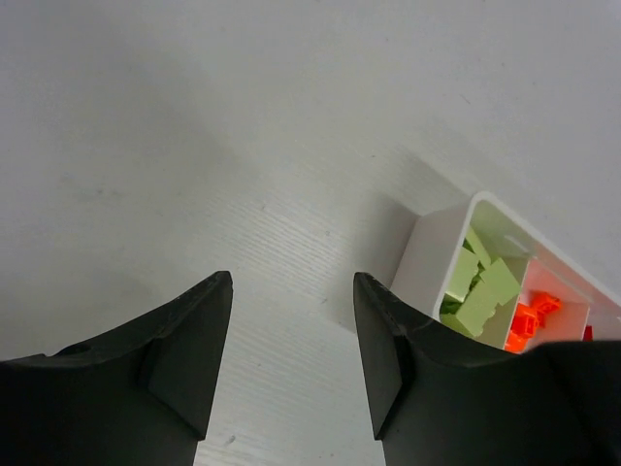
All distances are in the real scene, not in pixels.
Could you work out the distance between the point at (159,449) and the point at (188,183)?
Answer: around 16 cm
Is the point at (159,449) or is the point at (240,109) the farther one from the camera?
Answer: the point at (240,109)
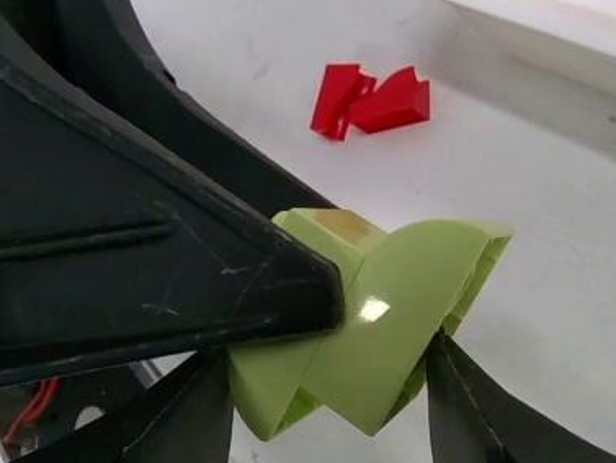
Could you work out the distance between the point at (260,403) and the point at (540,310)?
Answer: around 13 cm
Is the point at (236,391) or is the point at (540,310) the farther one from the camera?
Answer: the point at (540,310)
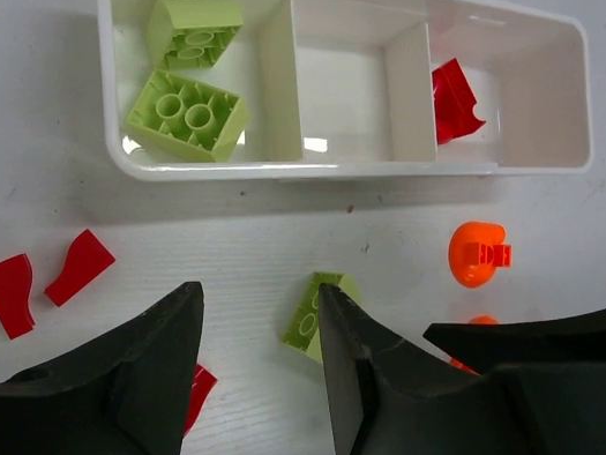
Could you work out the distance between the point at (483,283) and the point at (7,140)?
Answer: around 31 cm
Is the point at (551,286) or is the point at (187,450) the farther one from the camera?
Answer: the point at (551,286)
